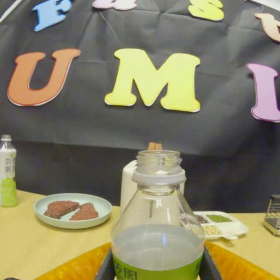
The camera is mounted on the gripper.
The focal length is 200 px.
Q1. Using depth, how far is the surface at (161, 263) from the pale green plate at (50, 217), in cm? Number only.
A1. 40

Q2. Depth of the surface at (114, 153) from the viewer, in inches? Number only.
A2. 26

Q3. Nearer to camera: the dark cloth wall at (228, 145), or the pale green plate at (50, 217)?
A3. pale green plate

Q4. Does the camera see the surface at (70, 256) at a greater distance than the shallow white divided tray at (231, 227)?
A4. nope

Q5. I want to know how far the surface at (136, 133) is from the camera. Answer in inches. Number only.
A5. 27

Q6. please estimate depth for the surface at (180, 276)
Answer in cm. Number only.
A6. 8

